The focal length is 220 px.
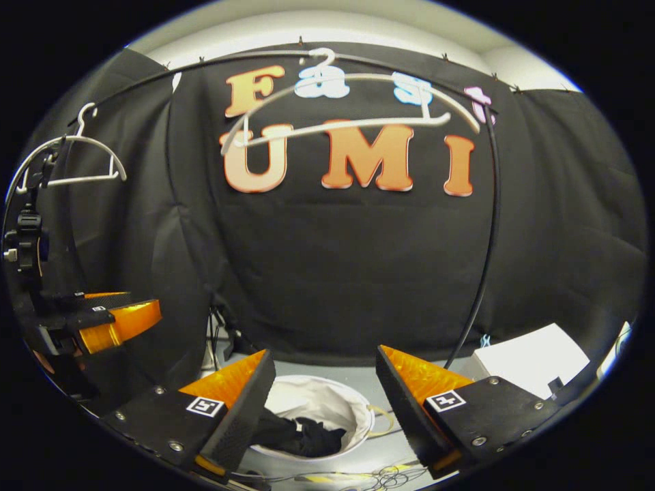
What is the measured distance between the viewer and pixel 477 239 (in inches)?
36.35

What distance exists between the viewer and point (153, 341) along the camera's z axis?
677 millimetres

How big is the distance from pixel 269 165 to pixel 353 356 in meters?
1.202

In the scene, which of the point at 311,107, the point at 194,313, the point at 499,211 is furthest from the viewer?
the point at 194,313

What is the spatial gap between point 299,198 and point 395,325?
858mm

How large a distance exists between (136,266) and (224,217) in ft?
1.756

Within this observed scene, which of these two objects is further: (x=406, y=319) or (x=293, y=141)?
(x=406, y=319)

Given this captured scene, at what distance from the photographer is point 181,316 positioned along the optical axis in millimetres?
890

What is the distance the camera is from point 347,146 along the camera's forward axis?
828 millimetres

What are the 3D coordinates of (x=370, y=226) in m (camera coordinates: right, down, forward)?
(0.187, -0.095, 0.923)

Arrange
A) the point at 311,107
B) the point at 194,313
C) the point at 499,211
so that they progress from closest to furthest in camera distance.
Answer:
the point at 499,211
the point at 311,107
the point at 194,313

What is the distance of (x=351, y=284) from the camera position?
3.248 feet

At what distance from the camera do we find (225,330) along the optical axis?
39.59 inches

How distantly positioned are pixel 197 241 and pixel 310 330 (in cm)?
76.3

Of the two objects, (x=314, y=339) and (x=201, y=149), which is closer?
(x=201, y=149)

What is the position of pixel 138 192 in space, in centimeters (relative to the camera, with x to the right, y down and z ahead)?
(-86.5, -28.7, 69.6)

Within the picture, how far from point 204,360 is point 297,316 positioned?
671 mm

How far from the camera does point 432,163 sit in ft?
2.759

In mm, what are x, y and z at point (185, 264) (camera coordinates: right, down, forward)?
(-670, 101, 874)

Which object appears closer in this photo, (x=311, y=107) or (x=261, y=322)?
(x=311, y=107)

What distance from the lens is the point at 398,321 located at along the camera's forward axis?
1024 millimetres

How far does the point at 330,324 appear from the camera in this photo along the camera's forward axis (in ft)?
3.435

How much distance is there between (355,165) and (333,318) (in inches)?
32.24
